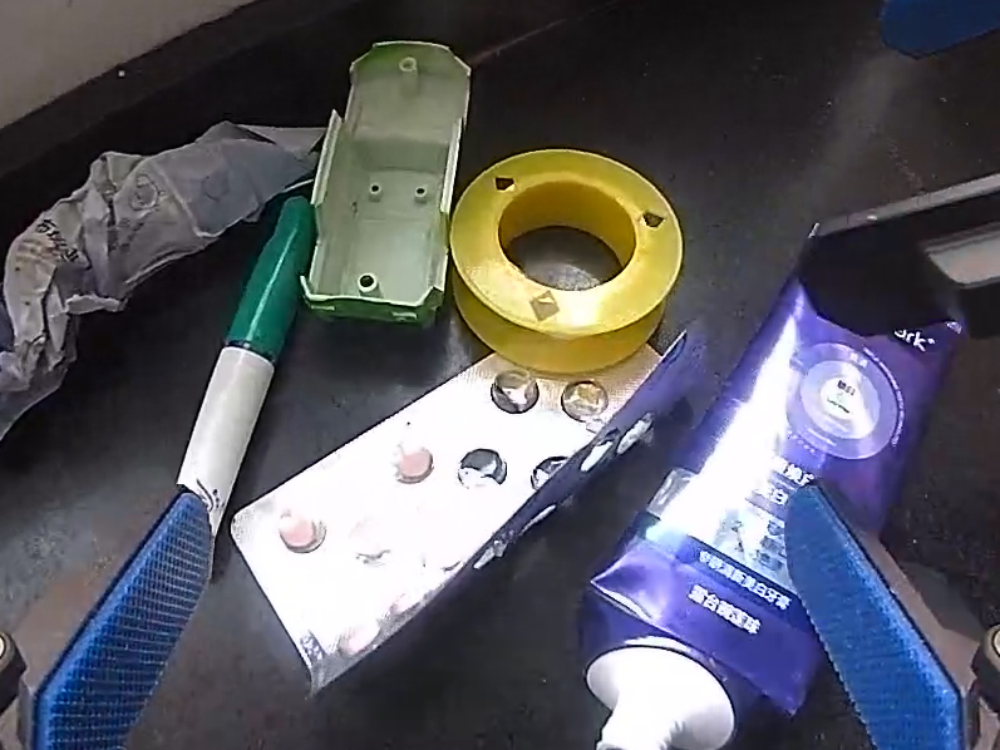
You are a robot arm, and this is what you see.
bigger irl: the white nozzle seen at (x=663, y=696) or the yellow plastic tape spool?
Options: the white nozzle | the yellow plastic tape spool
the yellow plastic tape spool
What is the camera-frame offset (left/right, up/down, forward/back) of the yellow plastic tape spool seen at (x=545, y=329) relative to the white nozzle seen at (x=663, y=696)?
Options: left by 1.9 centimetres, down by 6.5 centimetres, forward by 4.7 centimetres | left by 1.9 centimetres, up by 6.5 centimetres, forward by 4.7 centimetres
left by 1.9 centimetres, up by 6.5 centimetres, forward by 4.7 centimetres
